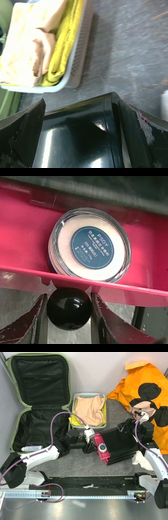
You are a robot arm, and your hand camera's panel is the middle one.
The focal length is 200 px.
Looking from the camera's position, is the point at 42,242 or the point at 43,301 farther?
the point at 42,242

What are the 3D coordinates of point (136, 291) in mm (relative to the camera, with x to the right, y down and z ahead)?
(35, 21, 136)

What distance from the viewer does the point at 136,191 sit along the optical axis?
6.04 inches

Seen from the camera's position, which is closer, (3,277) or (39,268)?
(3,277)

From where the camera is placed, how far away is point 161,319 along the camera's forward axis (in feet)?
1.093

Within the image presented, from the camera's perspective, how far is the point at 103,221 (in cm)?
16.2

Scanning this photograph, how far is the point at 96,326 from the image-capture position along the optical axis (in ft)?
0.282

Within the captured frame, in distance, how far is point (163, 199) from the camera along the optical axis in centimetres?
15.8

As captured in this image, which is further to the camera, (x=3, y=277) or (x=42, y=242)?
(x=42, y=242)

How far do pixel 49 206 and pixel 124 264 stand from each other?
0.253 feet

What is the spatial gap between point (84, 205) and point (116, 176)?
0.031 m

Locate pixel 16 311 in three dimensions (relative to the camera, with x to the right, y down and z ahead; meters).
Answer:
(-0.091, 0.070, 0.264)

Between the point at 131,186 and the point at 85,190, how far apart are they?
3.6 centimetres

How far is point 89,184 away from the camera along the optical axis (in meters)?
0.143

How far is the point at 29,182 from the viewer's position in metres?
0.131

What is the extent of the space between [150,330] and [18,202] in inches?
10.84

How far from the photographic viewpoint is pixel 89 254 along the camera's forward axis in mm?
146

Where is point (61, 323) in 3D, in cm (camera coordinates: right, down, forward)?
(-1.0, 2.8, 8.8)

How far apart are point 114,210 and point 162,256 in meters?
0.058

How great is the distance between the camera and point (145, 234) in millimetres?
190

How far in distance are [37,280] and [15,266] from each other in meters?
0.030
